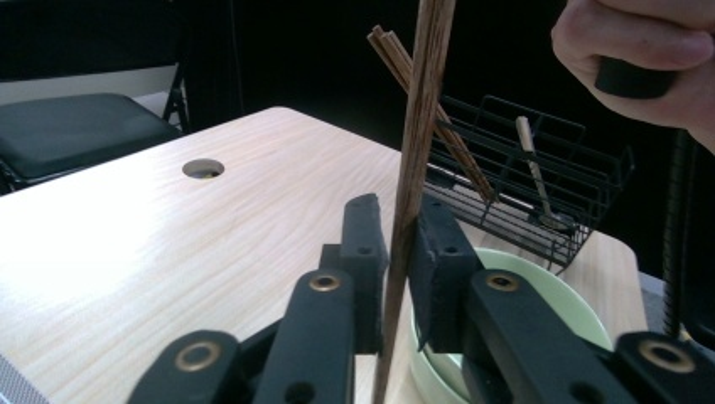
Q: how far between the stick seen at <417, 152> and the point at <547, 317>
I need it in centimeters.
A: 4.3 cm
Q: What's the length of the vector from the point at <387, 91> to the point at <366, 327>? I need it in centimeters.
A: 119.9 cm
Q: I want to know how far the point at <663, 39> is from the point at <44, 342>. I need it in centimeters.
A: 37.0 cm
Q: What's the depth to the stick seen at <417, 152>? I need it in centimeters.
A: 8.4 cm
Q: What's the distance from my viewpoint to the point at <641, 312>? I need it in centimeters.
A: 38.1 cm
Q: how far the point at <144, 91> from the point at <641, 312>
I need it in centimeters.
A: 171.7 cm
